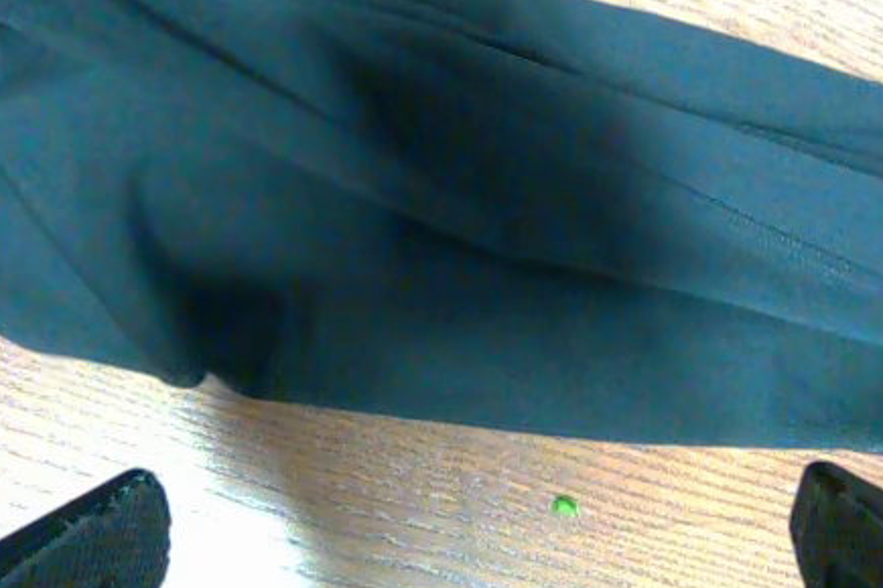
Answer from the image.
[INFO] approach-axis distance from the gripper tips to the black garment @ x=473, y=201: 0.128m
